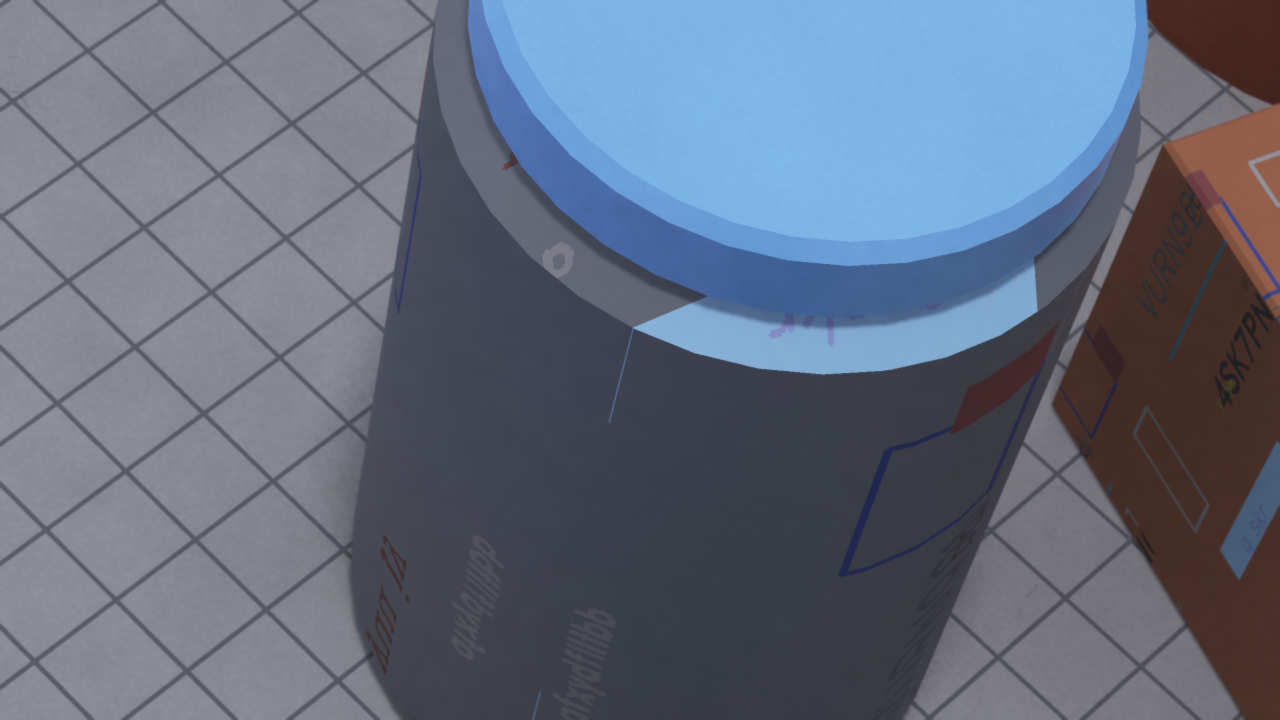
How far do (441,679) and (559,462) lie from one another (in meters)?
0.07

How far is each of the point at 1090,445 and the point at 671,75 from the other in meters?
0.18

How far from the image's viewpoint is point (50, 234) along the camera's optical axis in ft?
2.09

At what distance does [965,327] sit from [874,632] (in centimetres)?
7.6

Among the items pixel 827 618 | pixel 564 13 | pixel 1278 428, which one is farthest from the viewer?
pixel 1278 428

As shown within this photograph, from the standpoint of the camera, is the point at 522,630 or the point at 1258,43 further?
the point at 1258,43

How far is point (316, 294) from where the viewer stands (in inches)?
25.16

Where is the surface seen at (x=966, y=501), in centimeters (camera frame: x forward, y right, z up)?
(53.5, 4.3, -1.9)

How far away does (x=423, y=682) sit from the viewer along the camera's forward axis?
0.59 m

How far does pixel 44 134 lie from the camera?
2.126ft

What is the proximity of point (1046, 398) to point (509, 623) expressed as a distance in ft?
0.42

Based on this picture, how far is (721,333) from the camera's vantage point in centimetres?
48.4

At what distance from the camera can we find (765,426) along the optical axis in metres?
0.50

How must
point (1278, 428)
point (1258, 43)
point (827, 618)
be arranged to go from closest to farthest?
point (827, 618)
point (1278, 428)
point (1258, 43)

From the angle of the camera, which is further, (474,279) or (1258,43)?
(1258,43)

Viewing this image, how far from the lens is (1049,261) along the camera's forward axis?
0.49m

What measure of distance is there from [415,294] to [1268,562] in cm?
14.4

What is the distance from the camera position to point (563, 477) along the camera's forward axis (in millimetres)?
519

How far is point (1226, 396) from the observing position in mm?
593

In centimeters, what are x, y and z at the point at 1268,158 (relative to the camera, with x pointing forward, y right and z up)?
(58.7, 9.0, 2.9)

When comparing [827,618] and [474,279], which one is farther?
[827,618]

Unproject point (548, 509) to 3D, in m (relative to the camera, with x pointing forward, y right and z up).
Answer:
(0.527, -0.012, -0.019)

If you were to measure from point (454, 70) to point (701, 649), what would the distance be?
0.09 meters
